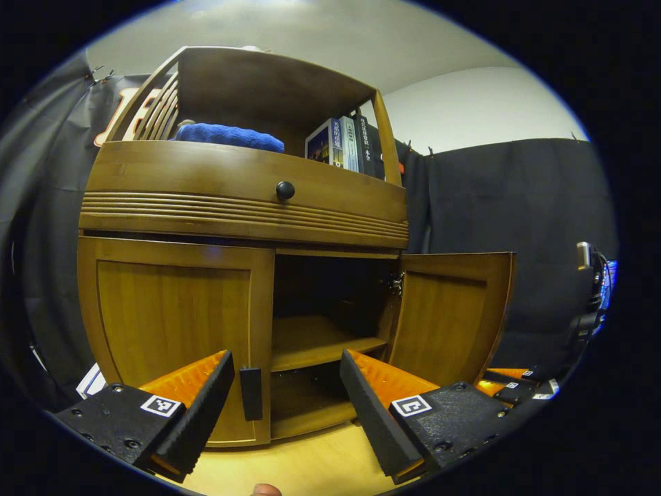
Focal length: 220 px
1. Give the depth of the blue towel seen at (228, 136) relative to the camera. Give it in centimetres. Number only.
26.8
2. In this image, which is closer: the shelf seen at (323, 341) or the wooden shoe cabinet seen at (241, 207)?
wooden shoe cabinet
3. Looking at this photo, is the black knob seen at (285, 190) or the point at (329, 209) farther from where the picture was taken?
point at (329, 209)
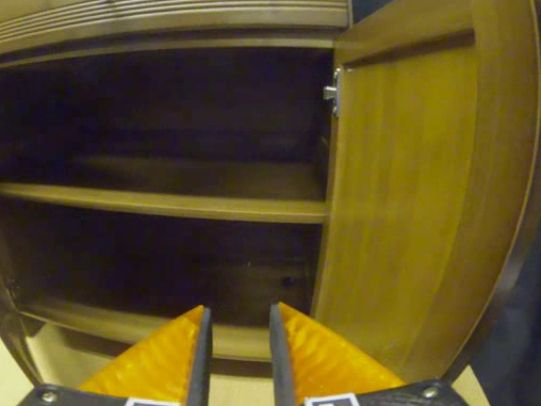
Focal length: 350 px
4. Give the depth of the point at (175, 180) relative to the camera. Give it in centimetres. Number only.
50.4
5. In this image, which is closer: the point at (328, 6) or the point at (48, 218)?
point at (328, 6)
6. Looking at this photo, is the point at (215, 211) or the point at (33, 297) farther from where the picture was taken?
point at (33, 297)
